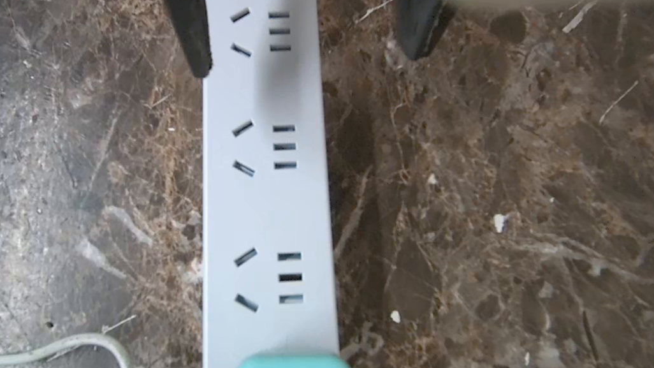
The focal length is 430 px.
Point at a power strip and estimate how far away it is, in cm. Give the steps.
Pixel: (267, 238)
Edges: (203, 125), (323, 125)
Apparent size = 323 - 203 = 120 px
True size: about 4.2 cm
Distance from the camera = focal length * true size / apparent size = 430 * 4.2 / 120 = 15.1 cm
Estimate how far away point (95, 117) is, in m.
0.182
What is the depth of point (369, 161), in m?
0.180
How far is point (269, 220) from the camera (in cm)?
14.2
